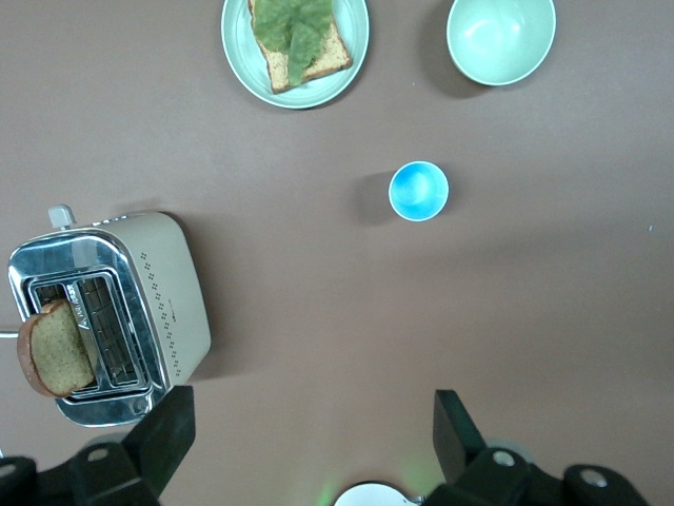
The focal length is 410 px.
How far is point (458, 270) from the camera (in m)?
0.636
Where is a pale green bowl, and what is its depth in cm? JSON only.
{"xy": [499, 39], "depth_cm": 55.4}
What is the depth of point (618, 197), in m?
0.604
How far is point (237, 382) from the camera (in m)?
0.688
